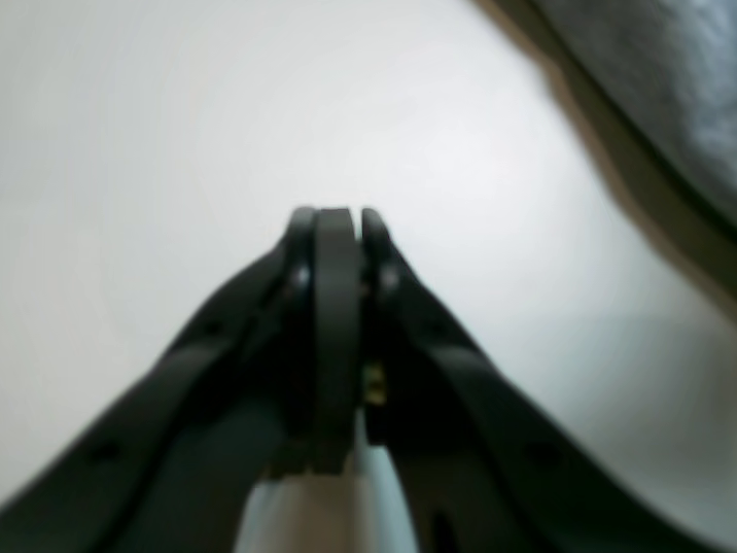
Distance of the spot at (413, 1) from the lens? About 0.122 metres
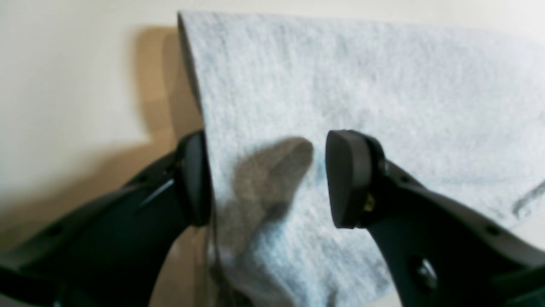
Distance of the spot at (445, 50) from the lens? About 0.168 metres
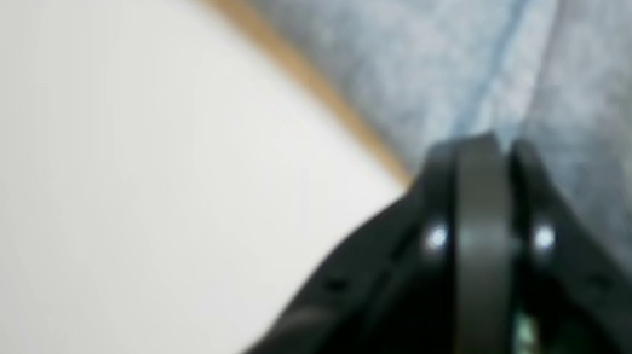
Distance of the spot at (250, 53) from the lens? About 0.131 metres
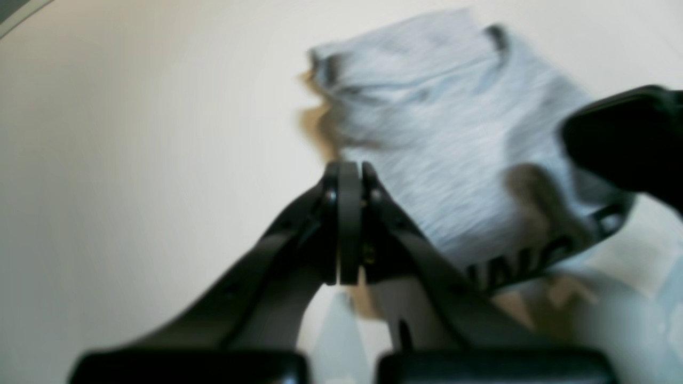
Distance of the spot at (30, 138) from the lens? About 0.292 metres
